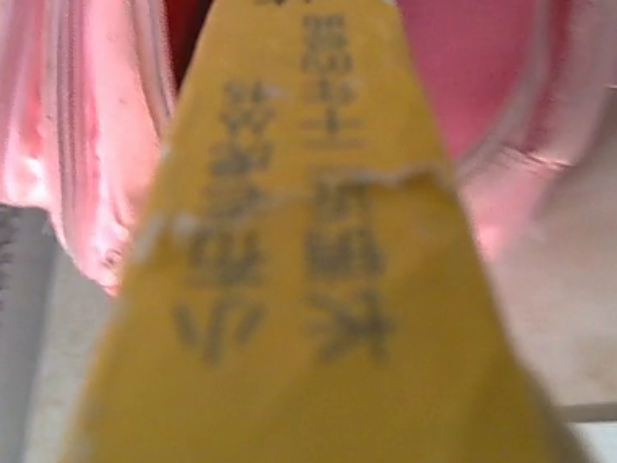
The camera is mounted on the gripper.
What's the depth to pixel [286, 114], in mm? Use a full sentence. Pixel [286, 114] appears at a camera distance of 70 mm.
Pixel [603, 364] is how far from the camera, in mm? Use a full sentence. The distance from the camera to pixel [603, 364] is 305 mm.
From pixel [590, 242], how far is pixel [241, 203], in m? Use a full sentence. The real-world distance between pixel [590, 242] and pixel [241, 203] is approximately 0.295 m.
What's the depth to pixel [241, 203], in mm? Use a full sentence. The z-distance from the camera to pixel [241, 203] is 62 mm.
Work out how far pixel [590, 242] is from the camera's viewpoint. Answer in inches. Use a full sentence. From the viewpoint of this photo, pixel [590, 242] is 12.5 in away.
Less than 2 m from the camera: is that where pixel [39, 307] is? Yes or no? yes
